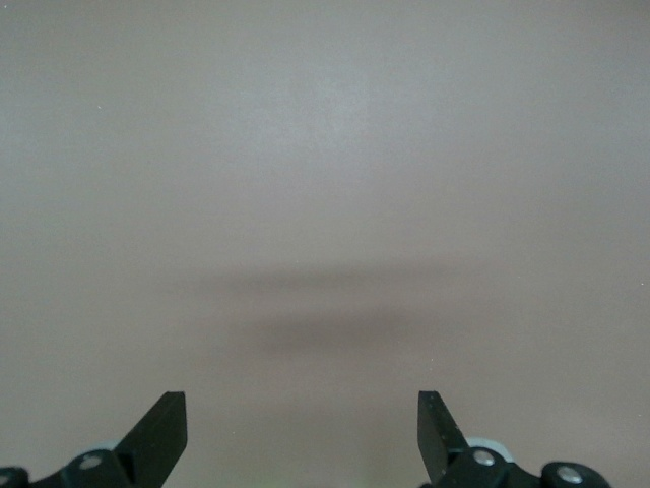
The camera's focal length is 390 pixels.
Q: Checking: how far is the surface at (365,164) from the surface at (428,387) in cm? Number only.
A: 36.2
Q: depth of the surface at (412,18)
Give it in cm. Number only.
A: 52.7
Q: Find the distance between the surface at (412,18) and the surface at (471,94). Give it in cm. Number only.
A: 12.9
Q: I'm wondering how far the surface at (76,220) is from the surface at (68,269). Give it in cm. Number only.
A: 7.8
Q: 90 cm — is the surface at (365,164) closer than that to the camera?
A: yep
